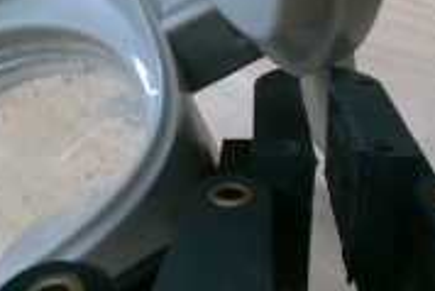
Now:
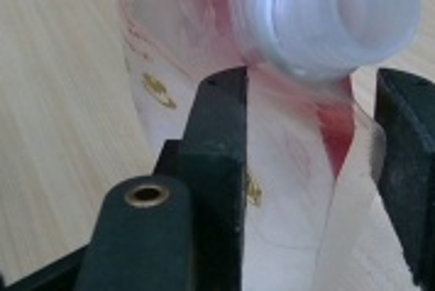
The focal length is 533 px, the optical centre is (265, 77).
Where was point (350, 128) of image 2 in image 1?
moved
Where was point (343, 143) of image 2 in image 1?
moved
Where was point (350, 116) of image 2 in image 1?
moved
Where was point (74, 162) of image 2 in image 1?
out of view
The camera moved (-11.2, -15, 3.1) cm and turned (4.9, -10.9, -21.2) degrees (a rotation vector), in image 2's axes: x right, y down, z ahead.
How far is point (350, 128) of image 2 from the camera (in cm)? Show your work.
Same point in image 1: it moved, so can't triangulate
Depth by eye ≈ 9.4 cm
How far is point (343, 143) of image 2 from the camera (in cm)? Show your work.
Same point in image 1: it moved, so can't triangulate
Depth by eye ≈ 9.6 cm
